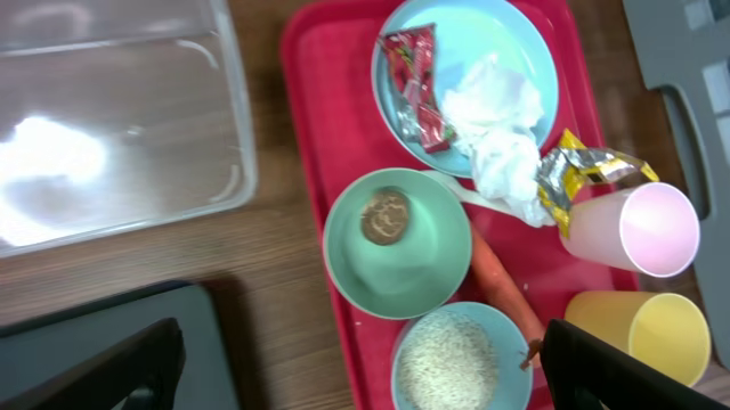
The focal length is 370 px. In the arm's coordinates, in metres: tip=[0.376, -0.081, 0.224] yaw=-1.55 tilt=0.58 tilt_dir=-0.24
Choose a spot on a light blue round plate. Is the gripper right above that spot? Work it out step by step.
Light blue round plate: pixel (483, 27)
Where the gripper would land: (319, 271)
Error right in the image ≈ 0.156 m
Error up in the image ≈ 0.240 m
Image right, in the arm's axes = (cos(yaw), sin(yaw)) = (cos(-1.55), sin(-1.55)) = (0.021, -1.000)
Image up, in the arm's axes = (-sin(yaw), cos(yaw)) = (1.000, 0.021)
Move = error right × image right + error up × image up = 0.156 × (0.021, -1.000) + 0.240 × (1.000, 0.021) = (0.243, -0.151) m
Target = tip + move = (0.376, -0.081) + (0.243, -0.151) = (0.619, -0.232) m
Distance to move = √(0.243² + (-0.151)²) = 0.286 m
Lined up (within 0.02 m)? 0.286 ≥ 0.02, so no
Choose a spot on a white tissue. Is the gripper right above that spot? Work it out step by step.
White tissue: pixel (493, 109)
Where the gripper would land: (319, 271)
Error right in the image ≈ 0.141 m
Error up in the image ≈ 0.138 m
Image right, in the arm's axes = (cos(yaw), sin(yaw)) = (cos(-1.55), sin(-1.55)) = (0.021, -1.000)
Image up, in the arm's axes = (-sin(yaw), cos(yaw)) = (1.000, 0.021)
Move = error right × image right + error up × image up = 0.141 × (0.021, -1.000) + 0.138 × (1.000, 0.021) = (0.141, -0.138) m
Target = tip + move = (0.376, -0.081) + (0.141, -0.138) = (0.517, -0.219) m
Distance to move = √(0.141² + (-0.138)²) = 0.197 m
Lined up (within 0.02 m)? 0.197 ≥ 0.02, so no
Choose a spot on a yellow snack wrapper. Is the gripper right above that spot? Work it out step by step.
Yellow snack wrapper: pixel (576, 165)
Where the gripper would land: (319, 271)
Error right in the image ≈ 0.227 m
Error up in the image ≈ 0.096 m
Image right, in the arm's axes = (cos(yaw), sin(yaw)) = (cos(-1.55), sin(-1.55)) = (0.021, -1.000)
Image up, in the arm's axes = (-sin(yaw), cos(yaw)) = (1.000, 0.021)
Move = error right × image right + error up × image up = 0.227 × (0.021, -1.000) + 0.096 × (1.000, 0.021) = (0.101, -0.225) m
Target = tip + move = (0.376, -0.081) + (0.101, -0.225) = (0.477, -0.306) m
Distance to move = √(0.101² + (-0.225)²) = 0.247 m
Lined up (within 0.02 m)? 0.247 ≥ 0.02, so no
